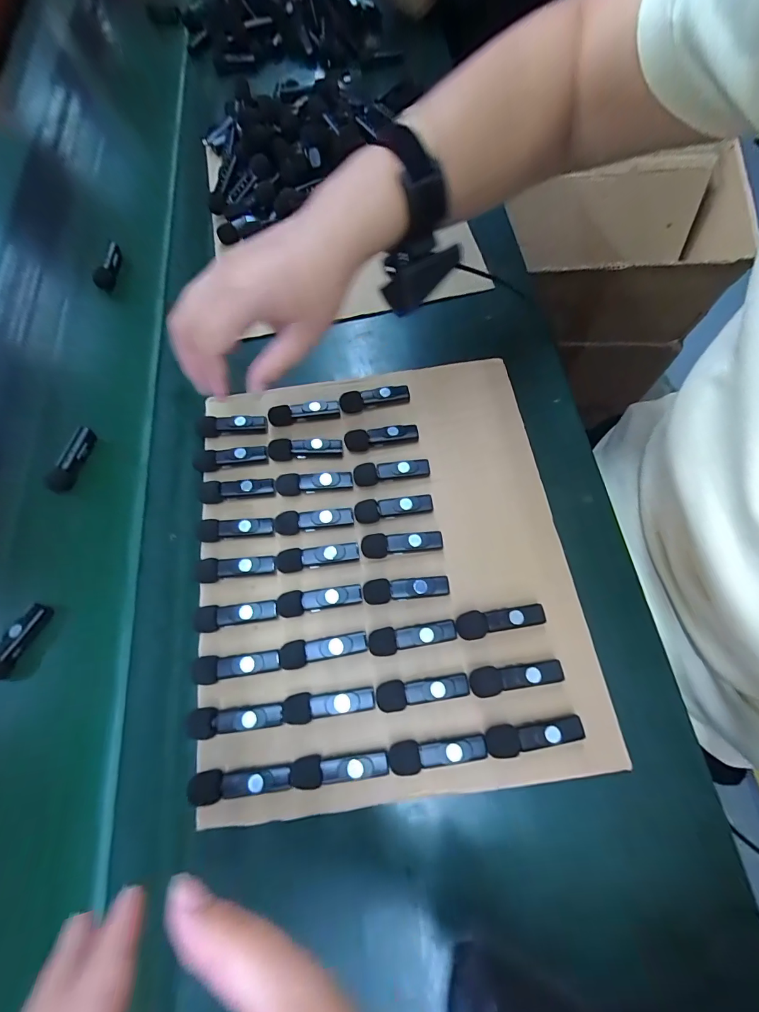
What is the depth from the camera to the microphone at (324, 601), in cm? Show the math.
Opposite edges: (276, 607), (361, 590)
Actual span across the view ≈ 6.7 cm
Apparent span = √((361 - 276)² + (607 - 590)²) = 87 px
Focal length ≈ 390 px
Depth = focal length × actual span / apparent span = 390 × 6.7 / 87 = 30.0 cm
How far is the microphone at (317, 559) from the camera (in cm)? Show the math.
Opposite edges: (275, 564), (358, 549)
Actual span across the view ≈ 6.8 cm
Apparent span = √((358 - 275)² + (564 - 549)²) = 84 px
Depth = focal length × actual span / apparent span = 390 × 6.8 / 84 = 31.6 cm
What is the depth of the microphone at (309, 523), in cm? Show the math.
Opposite edges: (273, 525), (354, 517)
Actual span across the view ≈ 6.7 cm
Apparent span = √((354 - 273)² + (525 - 517)²) = 81 px
Depth = focal length × actual span / apparent span = 390 × 6.7 / 81 = 32.3 cm
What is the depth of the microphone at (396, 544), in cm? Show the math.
Opposite edges: (360, 549), (441, 537)
Actual span across the view ≈ 6.6 cm
Apparent span = √((441 - 360)² + (549 - 537)²) = 82 px
Depth = focal length × actual span / apparent span = 390 × 6.6 / 82 = 31.4 cm
